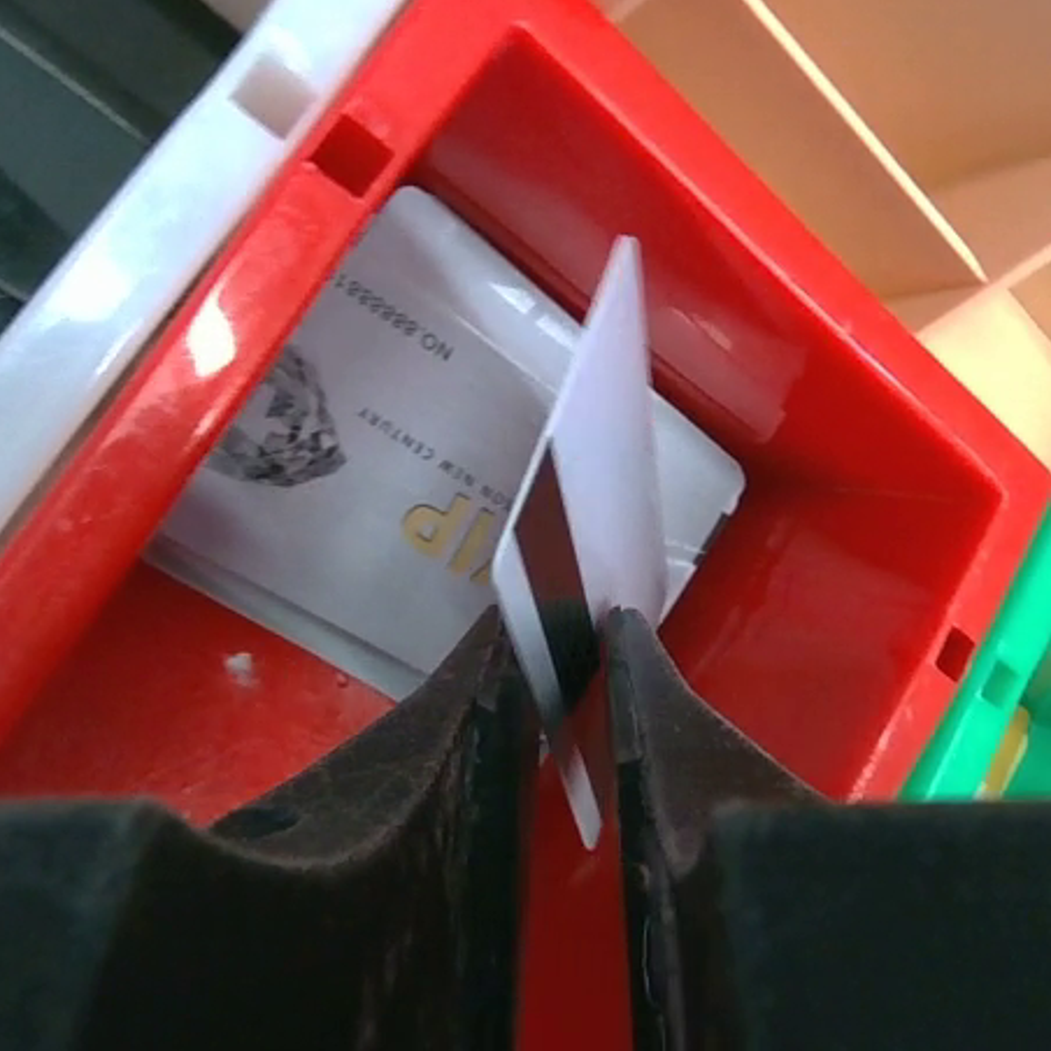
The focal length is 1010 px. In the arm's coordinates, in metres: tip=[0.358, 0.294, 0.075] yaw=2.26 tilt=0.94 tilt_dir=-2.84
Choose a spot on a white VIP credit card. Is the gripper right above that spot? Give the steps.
White VIP credit card: at (335, 522)
Spot straight below the gripper: (570, 626)
Error right in the image ≈ -0.026 m
Error up in the image ≈ 0.015 m
Image right, in the arm's axes = (cos(yaw), sin(yaw)) = (cos(2.26), sin(2.26)) = (-0.636, 0.772)
Image up, in the arm's axes = (-sin(yaw), cos(yaw)) = (-0.772, -0.636)
Move = error right * image right + error up * image up = -0.026 * (-0.636, 0.772) + 0.015 * (-0.772, -0.636) = (0.005, -0.030) m
Target = tip + move = (0.358, 0.294) + (0.005, -0.030) = (0.363, 0.264) m
Distance to move = sqrt(0.005^2 + (-0.030)^2) = 0.030 m
Lined up (within 0.02 m)? 0.030 >= 0.02, so no
